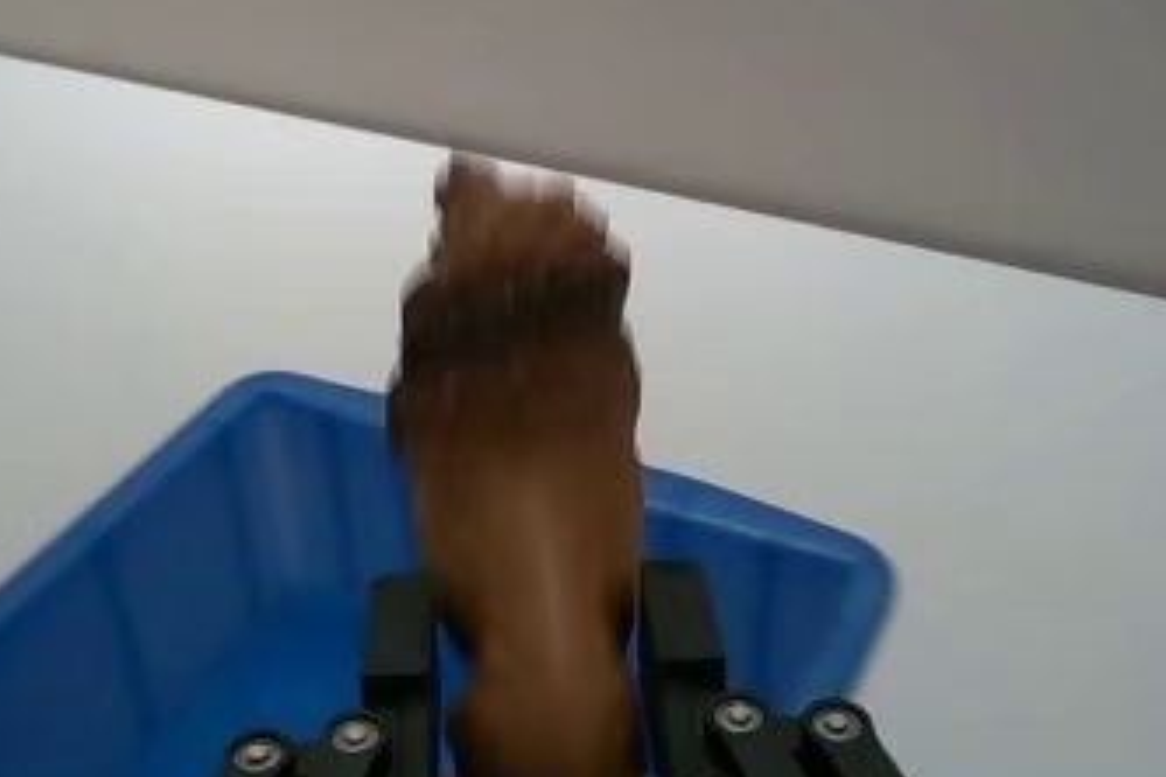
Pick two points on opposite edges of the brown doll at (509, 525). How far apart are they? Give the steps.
Physical span ~ 2.7 cm
Edges: (418, 525), (642, 525)
Span in pixels = 642 - 418 = 224 px
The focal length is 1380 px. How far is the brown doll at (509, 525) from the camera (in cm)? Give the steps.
Distance = focal length * physical span / span in pixels = 1380 * 2.7 / 224 = 16.6 cm
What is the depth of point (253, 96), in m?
0.703
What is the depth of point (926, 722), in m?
0.355
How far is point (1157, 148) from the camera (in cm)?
49.8
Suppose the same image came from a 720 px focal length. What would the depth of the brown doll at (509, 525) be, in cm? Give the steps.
Distance = focal length * physical span / span in pixels = 720 * 2.7 / 224 = 8.7 cm
